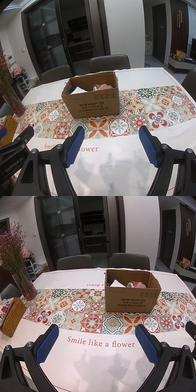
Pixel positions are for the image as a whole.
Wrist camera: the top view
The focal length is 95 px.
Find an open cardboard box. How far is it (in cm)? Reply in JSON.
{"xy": [93, 104], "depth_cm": 38.4}
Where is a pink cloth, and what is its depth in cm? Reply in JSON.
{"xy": [103, 86], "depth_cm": 44.0}
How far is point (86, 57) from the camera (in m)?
3.28
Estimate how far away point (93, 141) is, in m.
0.36
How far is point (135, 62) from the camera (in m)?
1.56
